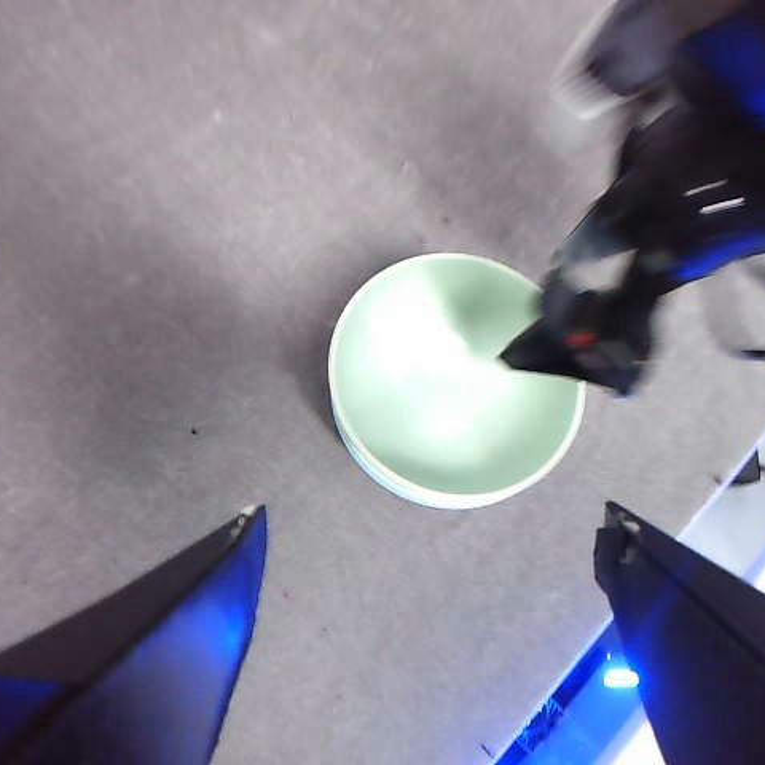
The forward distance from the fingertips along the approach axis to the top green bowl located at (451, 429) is 30.3 centimetres.
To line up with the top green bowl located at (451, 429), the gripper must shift right.
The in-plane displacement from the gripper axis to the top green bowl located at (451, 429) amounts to 1.1 centimetres right and 11.5 centimetres down.
